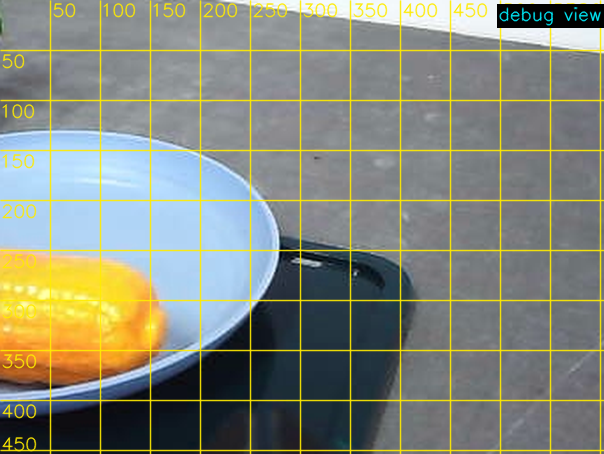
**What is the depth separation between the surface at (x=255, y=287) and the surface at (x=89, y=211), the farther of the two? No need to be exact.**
Around 76 millimetres.

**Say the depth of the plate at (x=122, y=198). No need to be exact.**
Around 402 millimetres.

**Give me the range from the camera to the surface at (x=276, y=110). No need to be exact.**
Around 543 millimetres.

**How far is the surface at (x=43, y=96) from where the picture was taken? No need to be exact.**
Around 537 millimetres.

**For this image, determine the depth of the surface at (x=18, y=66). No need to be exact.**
Around 578 millimetres.

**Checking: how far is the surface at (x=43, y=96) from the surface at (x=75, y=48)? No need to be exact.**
Around 97 millimetres.

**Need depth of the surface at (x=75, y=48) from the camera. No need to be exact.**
Around 619 millimetres.

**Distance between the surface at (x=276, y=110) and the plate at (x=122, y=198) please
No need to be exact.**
Around 172 millimetres.

